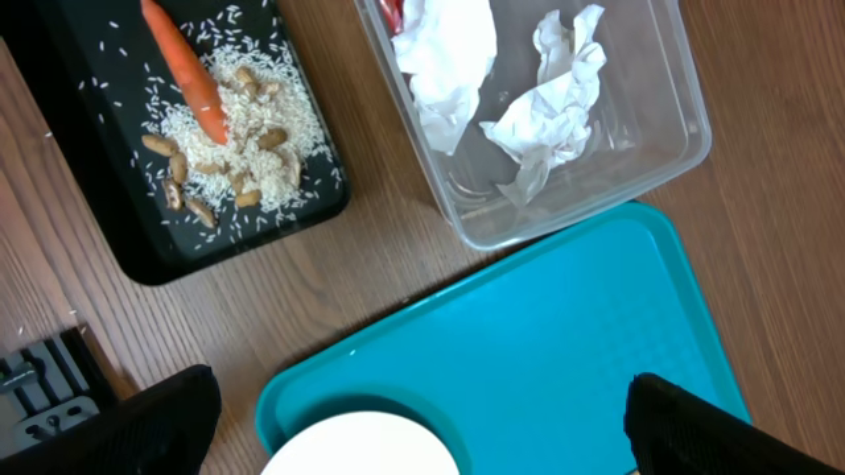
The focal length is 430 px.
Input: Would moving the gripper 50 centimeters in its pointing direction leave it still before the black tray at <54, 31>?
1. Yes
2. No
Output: 2. No
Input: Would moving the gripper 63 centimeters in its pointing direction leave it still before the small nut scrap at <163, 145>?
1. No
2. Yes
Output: 1. No
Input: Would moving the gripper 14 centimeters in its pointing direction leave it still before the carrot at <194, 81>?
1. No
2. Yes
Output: 2. Yes
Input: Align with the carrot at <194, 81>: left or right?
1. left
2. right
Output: 1. left
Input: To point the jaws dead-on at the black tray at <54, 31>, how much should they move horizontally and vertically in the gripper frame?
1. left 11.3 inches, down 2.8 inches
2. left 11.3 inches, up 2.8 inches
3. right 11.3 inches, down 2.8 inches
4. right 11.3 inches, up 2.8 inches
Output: 2. left 11.3 inches, up 2.8 inches
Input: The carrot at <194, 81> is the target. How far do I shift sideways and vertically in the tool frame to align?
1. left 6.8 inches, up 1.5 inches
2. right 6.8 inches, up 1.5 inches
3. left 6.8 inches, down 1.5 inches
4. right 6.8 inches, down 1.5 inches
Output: 1. left 6.8 inches, up 1.5 inches
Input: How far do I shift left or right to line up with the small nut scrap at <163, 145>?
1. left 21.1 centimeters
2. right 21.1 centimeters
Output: 1. left 21.1 centimeters
